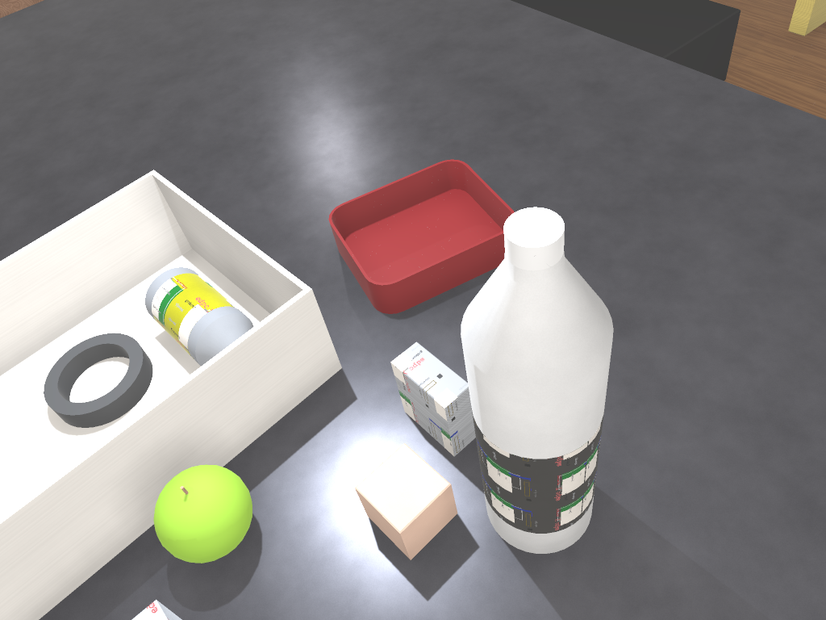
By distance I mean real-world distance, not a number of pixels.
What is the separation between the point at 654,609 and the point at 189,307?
1.642 feet

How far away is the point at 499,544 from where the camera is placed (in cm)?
54.7

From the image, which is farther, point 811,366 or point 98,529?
point 811,366

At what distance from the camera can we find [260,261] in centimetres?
65.1

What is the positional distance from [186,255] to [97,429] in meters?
0.251

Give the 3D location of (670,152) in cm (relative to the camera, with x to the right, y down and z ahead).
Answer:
(32.3, -19.6, 83.9)

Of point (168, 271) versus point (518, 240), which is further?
point (168, 271)

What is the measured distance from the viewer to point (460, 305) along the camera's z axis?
2.375 feet

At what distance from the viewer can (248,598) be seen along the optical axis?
54.8cm

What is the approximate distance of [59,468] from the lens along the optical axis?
65.7cm

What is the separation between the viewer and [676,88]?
928 mm

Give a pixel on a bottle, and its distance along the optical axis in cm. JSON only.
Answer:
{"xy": [194, 313], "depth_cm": 67.5}

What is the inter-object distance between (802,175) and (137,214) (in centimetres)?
77.1

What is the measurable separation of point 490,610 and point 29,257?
0.581 meters

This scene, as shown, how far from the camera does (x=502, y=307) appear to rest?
35.7 cm

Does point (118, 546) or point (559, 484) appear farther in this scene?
point (118, 546)

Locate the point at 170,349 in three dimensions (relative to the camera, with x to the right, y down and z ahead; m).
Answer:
(-0.267, 0.044, 0.739)

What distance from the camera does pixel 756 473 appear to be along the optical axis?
55.5 cm
